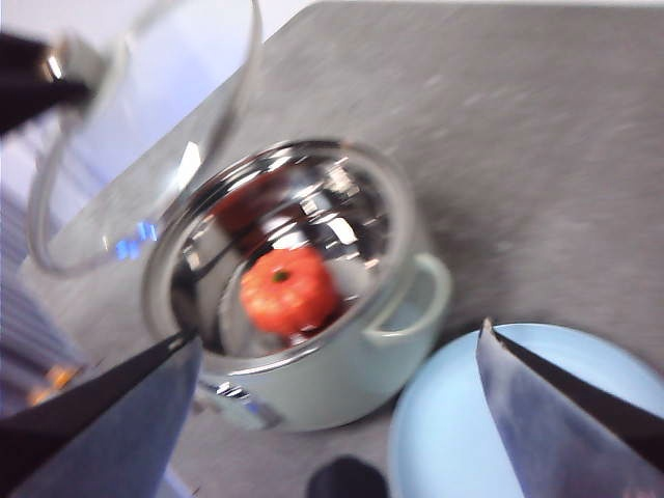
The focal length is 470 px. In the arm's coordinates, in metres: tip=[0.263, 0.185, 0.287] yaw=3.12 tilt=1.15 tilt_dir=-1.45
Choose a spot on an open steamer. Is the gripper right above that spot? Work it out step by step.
Open steamer: at (343, 383)
Where the gripper would land: below the picture
Error right in the picture ≈ -0.053 m
Error up in the picture ≈ 0.084 m
Picture right, in the arm's axes = (cos(yaw), sin(yaw)) = (cos(3.12), sin(3.12)) = (-1.000, 0.022)
Picture up, in the arm's axes = (-sin(yaw), cos(yaw)) = (-0.022, -1.000)
Move = error right · picture right + error up · picture up = -0.053 · (-1.000, 0.022) + 0.084 · (-0.022, -1.000) = (0.051, -0.085) m
New position = tip + move = (0.263, 0.185) + (0.051, -0.085) = (0.314, 0.100) m
Distance to move = √(0.051² + (-0.085)²) = 0.099 m
Lined up (within 0.02 m)? 0.099 ≥ 0.02, so no
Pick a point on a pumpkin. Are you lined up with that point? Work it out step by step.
Pumpkin: at (288, 291)
Where the gripper would land: below the picture
Error right in the picture ≈ -0.091 m
Error up in the picture ≈ 0.158 m
Picture right, in the arm's axes = (cos(yaw), sin(yaw)) = (cos(3.12), sin(3.12)) = (-1.000, 0.022)
Picture up, in the arm's axes = (-sin(yaw), cos(yaw)) = (-0.022, -1.000)
Move = error right · picture right + error up · picture up = -0.091 · (-1.000, 0.022) + 0.158 · (-0.022, -1.000) = (0.088, -0.160) m
New position = tip + move = (0.263, 0.185) + (0.088, -0.160) = (0.351, 0.025) m
Distance to move = √(0.088² + (-0.160)²) = 0.183 m
Lined up (within 0.02 m)? 0.183 ≥ 0.02, so no
